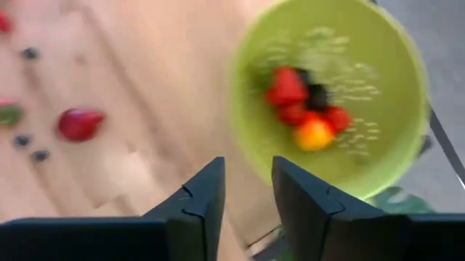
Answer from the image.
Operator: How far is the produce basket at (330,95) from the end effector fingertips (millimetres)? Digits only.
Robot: 153
